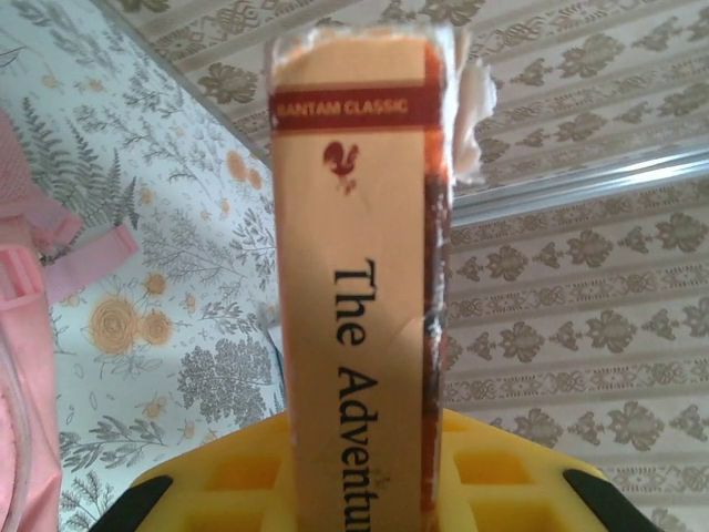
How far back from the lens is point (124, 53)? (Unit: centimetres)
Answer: About 39.4 centimetres from the camera.
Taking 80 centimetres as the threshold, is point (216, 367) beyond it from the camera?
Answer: no
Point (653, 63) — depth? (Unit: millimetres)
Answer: 523 millimetres from the camera.
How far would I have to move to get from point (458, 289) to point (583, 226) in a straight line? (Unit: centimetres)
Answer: Best guess: 23.9 centimetres.
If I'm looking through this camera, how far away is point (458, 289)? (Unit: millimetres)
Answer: 787 millimetres from the camera.
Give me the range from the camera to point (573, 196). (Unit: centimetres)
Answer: Approximately 75.3 centimetres.
